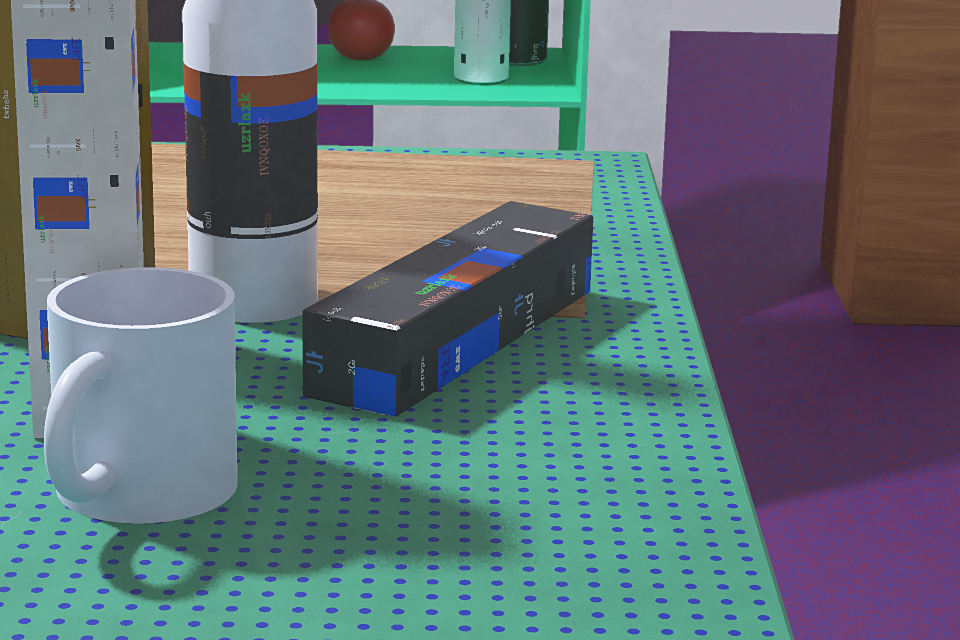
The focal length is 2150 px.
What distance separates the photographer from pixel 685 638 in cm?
70.9

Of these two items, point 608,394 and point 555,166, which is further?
point 555,166

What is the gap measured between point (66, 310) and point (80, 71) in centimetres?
8.9

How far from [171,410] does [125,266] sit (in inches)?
3.34

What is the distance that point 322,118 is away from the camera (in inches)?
185.29

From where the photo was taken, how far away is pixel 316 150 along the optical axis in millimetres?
983

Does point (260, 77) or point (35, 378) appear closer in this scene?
point (35, 378)

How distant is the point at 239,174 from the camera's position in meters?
0.959

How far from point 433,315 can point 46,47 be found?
0.197m

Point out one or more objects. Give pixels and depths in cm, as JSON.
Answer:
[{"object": "box", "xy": [444, 307], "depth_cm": 90.0}]

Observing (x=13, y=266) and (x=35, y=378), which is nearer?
(x=35, y=378)

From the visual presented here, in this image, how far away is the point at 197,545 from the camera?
765 millimetres

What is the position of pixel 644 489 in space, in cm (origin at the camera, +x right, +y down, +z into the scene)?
(6.3, 6.5, 82.0)

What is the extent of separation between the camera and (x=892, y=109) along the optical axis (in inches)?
133.98

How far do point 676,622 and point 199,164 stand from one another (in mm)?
357

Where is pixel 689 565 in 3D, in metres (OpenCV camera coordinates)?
(0.074, 0.087, 0.759)

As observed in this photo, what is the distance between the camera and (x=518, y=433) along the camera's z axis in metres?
0.869

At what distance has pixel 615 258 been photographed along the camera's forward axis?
1085 mm
